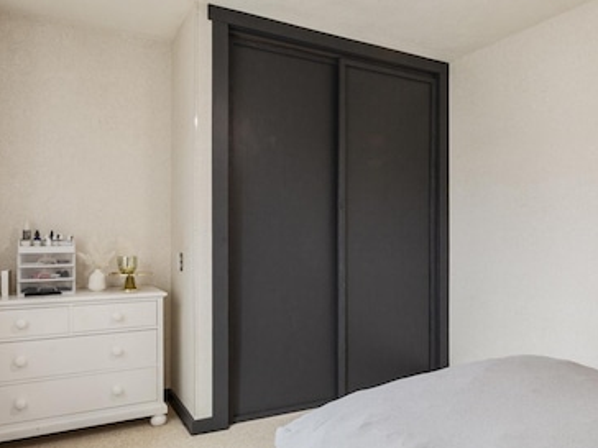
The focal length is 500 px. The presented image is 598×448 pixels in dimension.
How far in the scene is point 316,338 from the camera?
10.7 feet

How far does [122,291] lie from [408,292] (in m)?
1.90

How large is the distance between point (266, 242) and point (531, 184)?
5.52ft

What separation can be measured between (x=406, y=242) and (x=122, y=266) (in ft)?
6.21

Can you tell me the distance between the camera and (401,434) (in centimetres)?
140

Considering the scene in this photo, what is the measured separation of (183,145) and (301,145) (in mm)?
726

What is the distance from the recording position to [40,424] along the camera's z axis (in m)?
2.76

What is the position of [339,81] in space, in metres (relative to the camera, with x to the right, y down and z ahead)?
(0.29, -0.95, 3.35)

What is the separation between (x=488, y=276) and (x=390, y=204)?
849 mm

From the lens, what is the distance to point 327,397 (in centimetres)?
328

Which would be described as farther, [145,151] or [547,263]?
[145,151]

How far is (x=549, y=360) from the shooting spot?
205cm

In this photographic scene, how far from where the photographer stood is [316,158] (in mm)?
3318

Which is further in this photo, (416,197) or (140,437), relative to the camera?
(416,197)

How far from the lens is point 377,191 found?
11.3ft

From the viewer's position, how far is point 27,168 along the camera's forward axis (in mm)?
3218

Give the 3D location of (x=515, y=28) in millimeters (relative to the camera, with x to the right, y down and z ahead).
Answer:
(1356, -1221, 2999)

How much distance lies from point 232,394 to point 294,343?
0.49m

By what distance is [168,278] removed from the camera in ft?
11.4

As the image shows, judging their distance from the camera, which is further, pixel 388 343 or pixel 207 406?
pixel 388 343

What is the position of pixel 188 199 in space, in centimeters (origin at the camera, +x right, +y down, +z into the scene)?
(-63, -14, 302)
